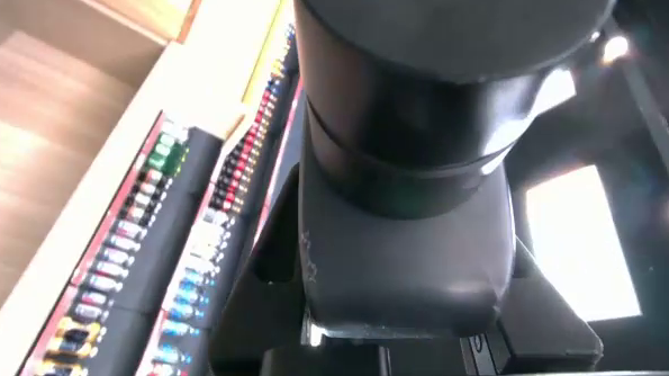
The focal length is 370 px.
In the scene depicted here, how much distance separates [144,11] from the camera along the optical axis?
2.074 ft

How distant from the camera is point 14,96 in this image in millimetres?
564

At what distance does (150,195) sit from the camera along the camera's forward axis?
246.0cm

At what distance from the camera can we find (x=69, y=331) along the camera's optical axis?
6.592 ft

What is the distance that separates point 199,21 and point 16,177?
398 mm

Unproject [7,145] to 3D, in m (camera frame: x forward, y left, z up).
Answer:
(0.533, 0.469, 0.060)

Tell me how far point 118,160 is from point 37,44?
26.2cm

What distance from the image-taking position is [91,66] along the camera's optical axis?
657 mm

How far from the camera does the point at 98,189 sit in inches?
20.51

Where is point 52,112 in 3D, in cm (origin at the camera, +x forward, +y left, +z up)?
(58.8, 44.8, 12.0)

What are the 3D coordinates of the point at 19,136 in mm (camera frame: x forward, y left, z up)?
(547, 464, 75)

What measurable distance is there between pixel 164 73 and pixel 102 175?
222 mm

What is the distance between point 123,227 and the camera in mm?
2338

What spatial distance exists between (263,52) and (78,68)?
0.39 meters

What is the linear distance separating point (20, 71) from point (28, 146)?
0.441ft

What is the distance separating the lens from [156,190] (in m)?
2.52

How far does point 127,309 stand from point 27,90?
2107 mm

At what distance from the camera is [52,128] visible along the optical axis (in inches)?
22.77
